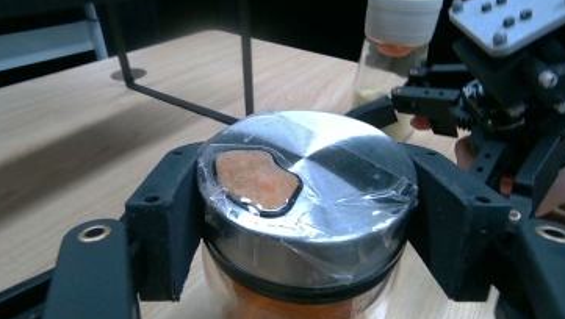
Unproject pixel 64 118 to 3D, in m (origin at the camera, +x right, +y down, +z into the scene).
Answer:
(-0.234, -0.044, 0.351)

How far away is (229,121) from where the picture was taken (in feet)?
1.22

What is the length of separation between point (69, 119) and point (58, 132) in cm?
2.6

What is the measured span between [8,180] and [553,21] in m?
0.35

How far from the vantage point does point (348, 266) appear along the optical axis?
0.07 metres

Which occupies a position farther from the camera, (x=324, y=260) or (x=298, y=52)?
(x=298, y=52)

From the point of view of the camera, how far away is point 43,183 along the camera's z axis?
0.856 feet

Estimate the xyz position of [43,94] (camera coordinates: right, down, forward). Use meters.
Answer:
(-0.290, -0.079, 0.393)

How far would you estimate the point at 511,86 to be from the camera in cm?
15.3

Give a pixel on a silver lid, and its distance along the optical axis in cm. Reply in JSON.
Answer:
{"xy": [309, 188], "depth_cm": 8.0}

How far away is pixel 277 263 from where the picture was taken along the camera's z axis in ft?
0.23

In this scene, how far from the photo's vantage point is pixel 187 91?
0.43 m

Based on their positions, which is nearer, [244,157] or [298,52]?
[244,157]

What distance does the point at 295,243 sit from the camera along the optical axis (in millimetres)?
68

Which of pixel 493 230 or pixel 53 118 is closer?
pixel 493 230

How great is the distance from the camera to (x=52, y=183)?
262mm

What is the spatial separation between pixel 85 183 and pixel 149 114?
12.6cm

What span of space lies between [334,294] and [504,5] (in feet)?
0.49
